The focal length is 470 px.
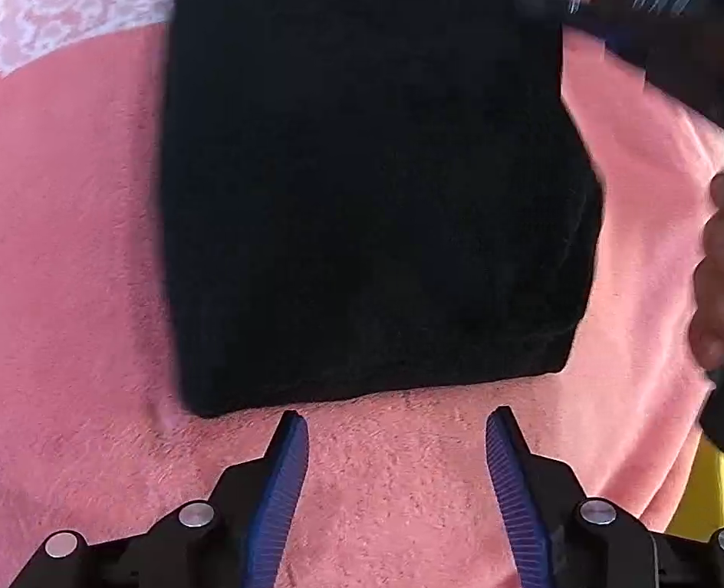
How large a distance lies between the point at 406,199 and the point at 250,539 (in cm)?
16.1

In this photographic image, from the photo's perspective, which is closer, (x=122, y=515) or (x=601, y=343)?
(x=122, y=515)

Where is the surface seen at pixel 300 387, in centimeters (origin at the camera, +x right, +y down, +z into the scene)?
(-2.4, 3.6, 17.9)

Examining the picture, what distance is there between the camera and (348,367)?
0.188 meters

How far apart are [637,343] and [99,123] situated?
0.364 metres

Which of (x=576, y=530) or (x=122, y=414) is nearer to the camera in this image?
(x=576, y=530)

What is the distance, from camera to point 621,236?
13.09 inches

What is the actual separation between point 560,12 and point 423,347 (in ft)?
0.522

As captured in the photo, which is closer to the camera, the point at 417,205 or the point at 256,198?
the point at 256,198

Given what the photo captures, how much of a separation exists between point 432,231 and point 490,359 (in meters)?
0.069

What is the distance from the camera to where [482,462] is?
21.6cm

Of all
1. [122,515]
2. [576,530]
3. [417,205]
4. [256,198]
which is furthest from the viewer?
[417,205]

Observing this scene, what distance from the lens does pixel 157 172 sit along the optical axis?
6.81 inches

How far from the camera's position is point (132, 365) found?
0.158m

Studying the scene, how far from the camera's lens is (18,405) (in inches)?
5.33

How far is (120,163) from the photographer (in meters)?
0.170

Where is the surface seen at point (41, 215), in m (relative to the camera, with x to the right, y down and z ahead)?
(-0.125, -0.031, 0.152)

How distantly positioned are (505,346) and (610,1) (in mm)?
164

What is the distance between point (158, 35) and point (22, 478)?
0.647 feet

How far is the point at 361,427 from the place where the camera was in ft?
0.626

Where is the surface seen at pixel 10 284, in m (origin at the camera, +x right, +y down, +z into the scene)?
(-0.133, -0.005, 0.142)

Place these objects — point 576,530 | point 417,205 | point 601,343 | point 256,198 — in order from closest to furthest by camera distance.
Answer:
point 576,530
point 256,198
point 417,205
point 601,343

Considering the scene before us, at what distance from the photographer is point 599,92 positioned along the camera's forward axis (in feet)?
1.235
